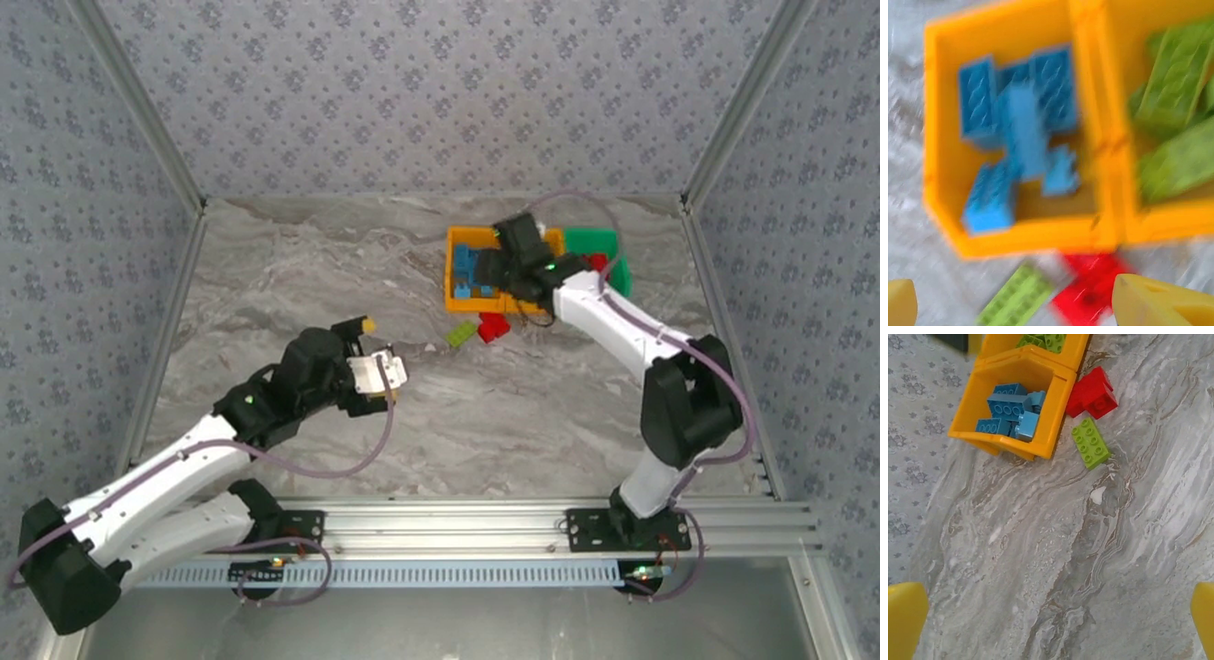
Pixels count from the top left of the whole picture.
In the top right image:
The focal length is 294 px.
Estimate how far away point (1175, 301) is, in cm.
7.1
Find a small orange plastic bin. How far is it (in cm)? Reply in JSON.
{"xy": [939, 150], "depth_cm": 20.2}
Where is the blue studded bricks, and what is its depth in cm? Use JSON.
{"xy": [1018, 127], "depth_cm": 19.9}
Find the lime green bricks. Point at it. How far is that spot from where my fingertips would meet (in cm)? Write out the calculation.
Where the fingertips would meet: pixel (1014, 291), depth: about 9.3 cm
Lime green bricks: pixel (1179, 150), depth: about 19.0 cm
Ahead = object depth - fingertip depth = 19.0 - 9.3 = 9.7 cm
Right of the fingertips: about 10.9 cm
Down from the fingertips: about -5.5 cm
Distance = sqrt(ahead^2 + right^2 + down^2) = sqrt(9.7^2 + 10.9^2 + (-5.5)^2) = 15.6 cm
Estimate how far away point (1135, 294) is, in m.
0.078
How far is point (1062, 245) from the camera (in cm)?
20.0
